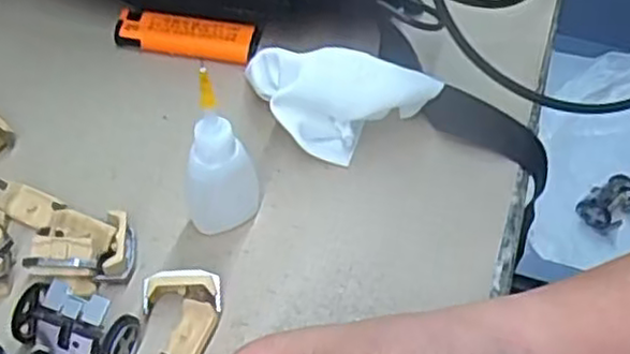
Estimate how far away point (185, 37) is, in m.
0.422
